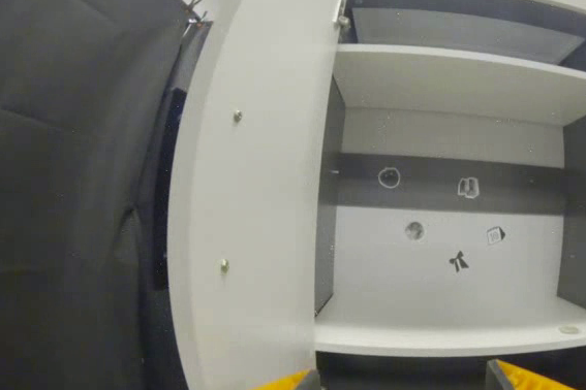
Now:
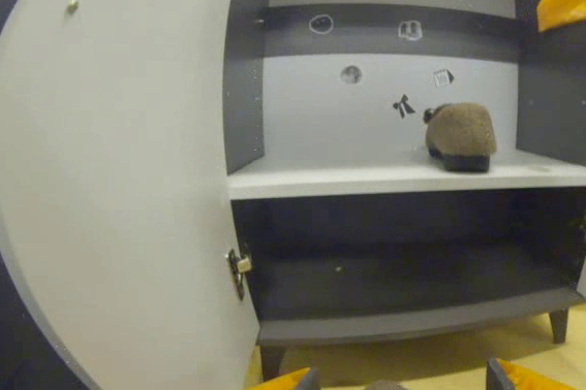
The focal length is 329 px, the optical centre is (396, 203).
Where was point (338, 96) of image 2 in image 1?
[402, 251]
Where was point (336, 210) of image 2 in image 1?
hidden
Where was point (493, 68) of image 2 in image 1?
[541, 222]
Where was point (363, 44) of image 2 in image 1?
[426, 201]
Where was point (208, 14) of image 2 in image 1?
[303, 202]
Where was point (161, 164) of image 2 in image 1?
[276, 342]
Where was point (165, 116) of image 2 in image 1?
[278, 306]
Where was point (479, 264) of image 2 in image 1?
out of view
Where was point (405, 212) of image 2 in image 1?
hidden
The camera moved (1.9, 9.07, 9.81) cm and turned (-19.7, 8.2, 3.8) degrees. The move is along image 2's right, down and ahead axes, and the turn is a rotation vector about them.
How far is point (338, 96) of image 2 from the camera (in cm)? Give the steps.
In image 1: (402, 251)
Lens distortion: too large to triangulate
Depth by eye ≈ 56.8 cm
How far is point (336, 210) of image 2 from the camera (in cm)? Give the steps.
In image 1: hidden, so can't triangulate
Depth by eye ≈ 61.2 cm
